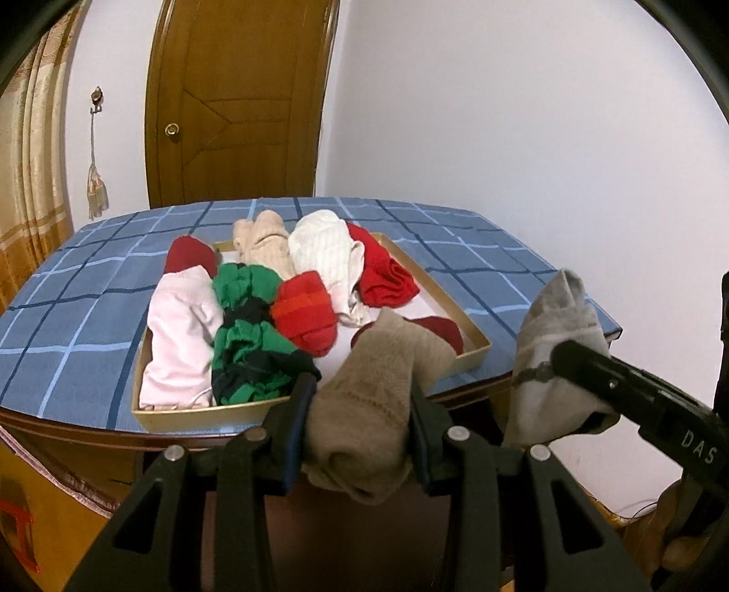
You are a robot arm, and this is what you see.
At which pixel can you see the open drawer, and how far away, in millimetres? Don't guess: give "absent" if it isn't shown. absent
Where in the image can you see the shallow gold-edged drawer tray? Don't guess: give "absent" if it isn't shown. x=474, y=360
